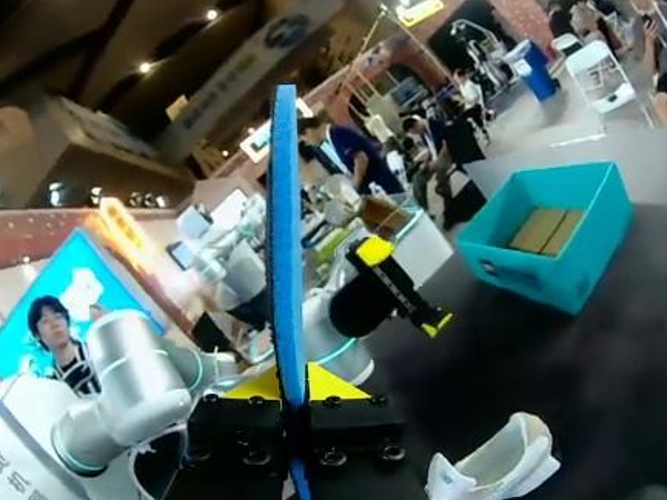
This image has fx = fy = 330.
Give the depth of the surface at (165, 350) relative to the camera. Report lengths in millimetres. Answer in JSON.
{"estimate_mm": 439}
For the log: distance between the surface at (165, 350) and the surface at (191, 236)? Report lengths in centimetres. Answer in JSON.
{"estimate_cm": 180.2}
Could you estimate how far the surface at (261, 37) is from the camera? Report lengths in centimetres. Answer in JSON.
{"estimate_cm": 564.1}
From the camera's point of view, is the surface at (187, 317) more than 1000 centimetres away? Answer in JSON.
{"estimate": false}
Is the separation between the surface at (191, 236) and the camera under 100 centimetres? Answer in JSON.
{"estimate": false}
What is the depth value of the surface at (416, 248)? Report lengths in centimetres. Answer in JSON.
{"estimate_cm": 152.6}
